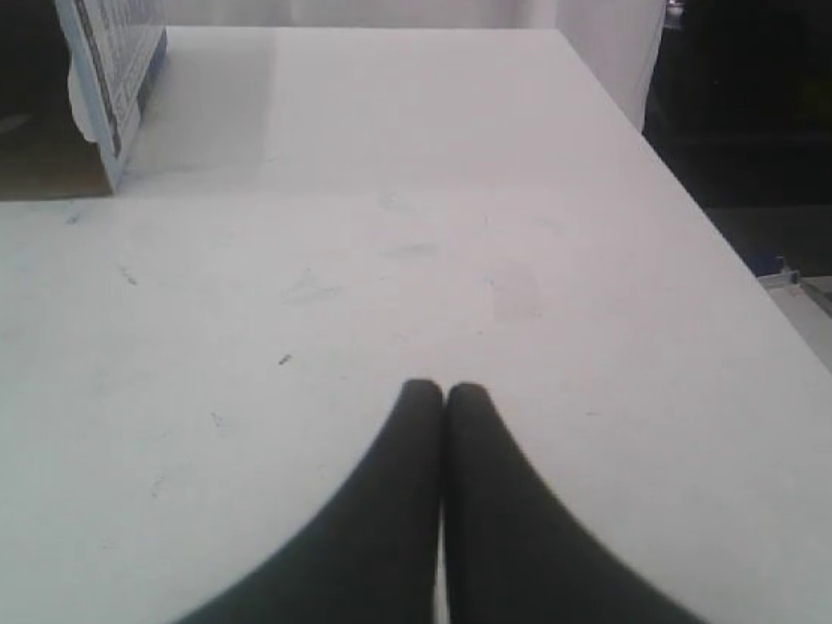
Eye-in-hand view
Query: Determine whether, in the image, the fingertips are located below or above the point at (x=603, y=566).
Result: above
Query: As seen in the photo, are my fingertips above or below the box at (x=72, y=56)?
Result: below
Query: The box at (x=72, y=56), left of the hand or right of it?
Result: left
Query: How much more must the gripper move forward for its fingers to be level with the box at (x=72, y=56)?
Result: 30.8 cm
